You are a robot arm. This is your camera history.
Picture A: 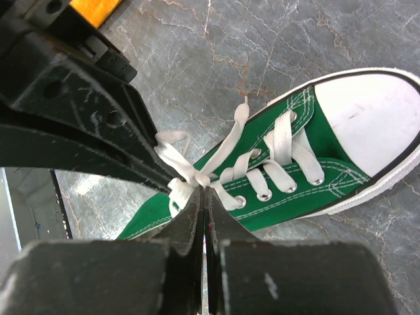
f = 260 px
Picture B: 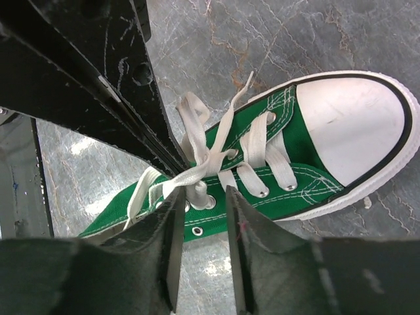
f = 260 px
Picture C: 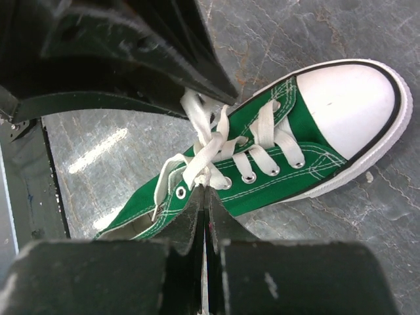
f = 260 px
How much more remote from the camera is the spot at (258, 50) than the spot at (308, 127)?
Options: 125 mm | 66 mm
66 mm
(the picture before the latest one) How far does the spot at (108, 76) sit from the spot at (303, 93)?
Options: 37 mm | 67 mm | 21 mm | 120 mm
120 mm
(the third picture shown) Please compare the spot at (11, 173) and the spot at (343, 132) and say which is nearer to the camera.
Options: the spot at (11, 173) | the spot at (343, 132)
the spot at (343, 132)
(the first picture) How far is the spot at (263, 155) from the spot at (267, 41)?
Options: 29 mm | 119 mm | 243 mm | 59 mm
119 mm
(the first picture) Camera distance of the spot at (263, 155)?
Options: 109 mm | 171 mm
171 mm
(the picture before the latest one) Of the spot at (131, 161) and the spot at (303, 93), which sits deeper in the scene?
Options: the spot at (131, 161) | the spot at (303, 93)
the spot at (131, 161)
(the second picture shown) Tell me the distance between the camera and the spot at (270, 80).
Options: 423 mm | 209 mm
209 mm
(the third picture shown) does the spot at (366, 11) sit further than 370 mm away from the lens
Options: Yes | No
No
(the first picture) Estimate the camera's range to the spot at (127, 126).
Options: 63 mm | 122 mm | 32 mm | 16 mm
122 mm
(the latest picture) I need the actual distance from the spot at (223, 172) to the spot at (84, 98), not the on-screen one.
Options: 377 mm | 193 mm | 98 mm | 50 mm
98 mm
